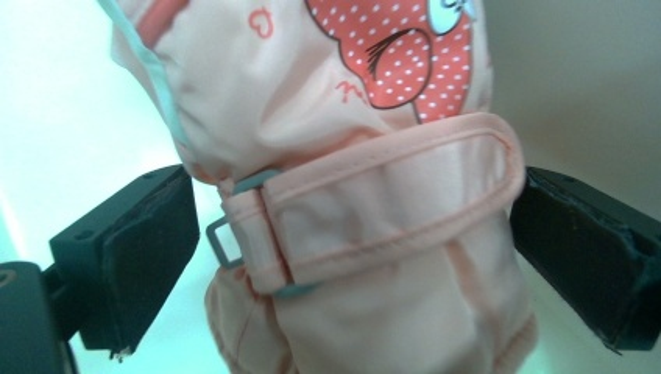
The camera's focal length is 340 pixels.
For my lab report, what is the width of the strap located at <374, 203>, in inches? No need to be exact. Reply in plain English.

Width-wise, the strap located at <374, 203> comes in at 1 inch.

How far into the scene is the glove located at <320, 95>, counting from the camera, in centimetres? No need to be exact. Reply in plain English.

The distance from the camera to the glove located at <320, 95> is 6 centimetres.

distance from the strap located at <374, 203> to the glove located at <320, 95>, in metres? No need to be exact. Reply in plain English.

The 3D distance between the strap located at <374, 203> and the glove located at <320, 95> comes to 0.02 metres.

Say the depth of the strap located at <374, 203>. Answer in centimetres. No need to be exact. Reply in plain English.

The strap located at <374, 203> has a depth from the camera of 6 centimetres.

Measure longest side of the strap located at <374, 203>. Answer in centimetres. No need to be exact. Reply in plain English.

At full length, the strap located at <374, 203> measures close to 6 centimetres.

